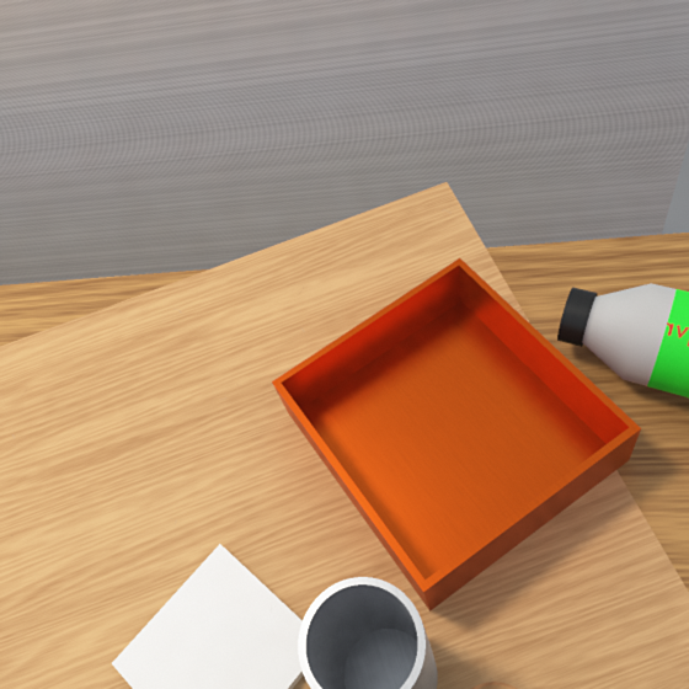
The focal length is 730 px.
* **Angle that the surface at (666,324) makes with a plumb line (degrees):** 72
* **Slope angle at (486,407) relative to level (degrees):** 0
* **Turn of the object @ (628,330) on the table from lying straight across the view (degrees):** 25
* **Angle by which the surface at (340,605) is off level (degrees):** 90
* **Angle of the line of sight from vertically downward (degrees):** 34
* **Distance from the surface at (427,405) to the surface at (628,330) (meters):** 0.11
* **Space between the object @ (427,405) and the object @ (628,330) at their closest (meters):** 0.01
